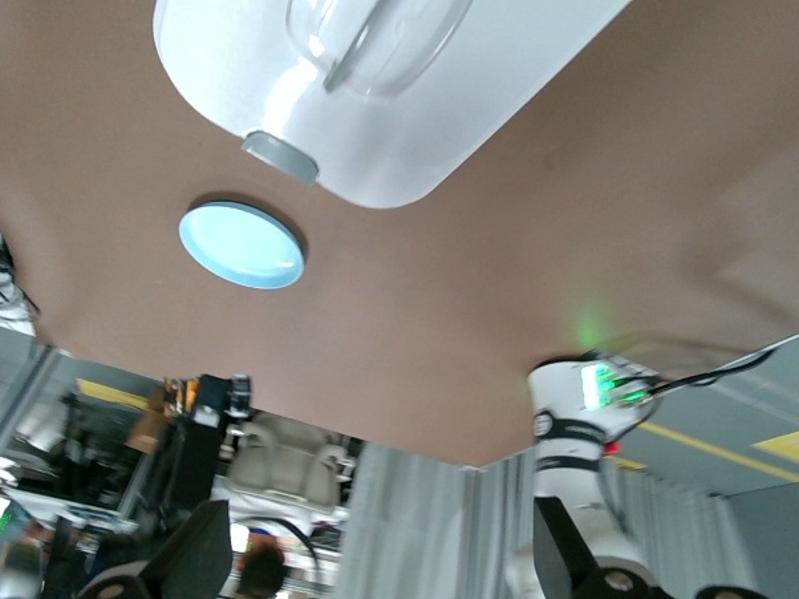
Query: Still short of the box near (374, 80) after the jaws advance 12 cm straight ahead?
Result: yep
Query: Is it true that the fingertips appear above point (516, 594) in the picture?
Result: Yep.
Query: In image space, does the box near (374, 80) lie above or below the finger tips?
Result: In the image, the box near (374, 80) is above the finger tips.
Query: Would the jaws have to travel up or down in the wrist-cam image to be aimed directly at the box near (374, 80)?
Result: Up from the camera's view.
